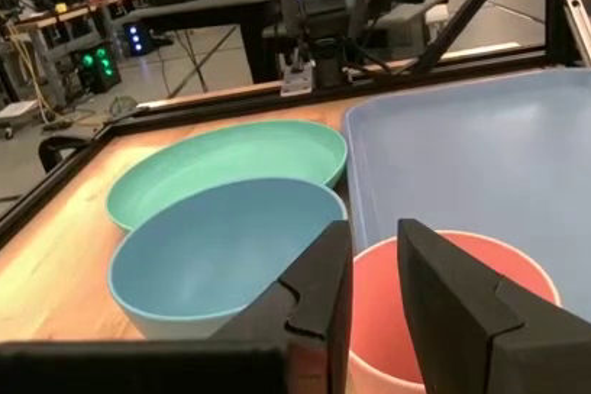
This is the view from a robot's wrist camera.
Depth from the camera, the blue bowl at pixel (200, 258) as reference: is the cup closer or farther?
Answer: closer
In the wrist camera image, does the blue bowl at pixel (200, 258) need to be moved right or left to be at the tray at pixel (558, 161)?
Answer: right
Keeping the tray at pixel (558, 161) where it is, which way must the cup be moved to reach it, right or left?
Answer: right
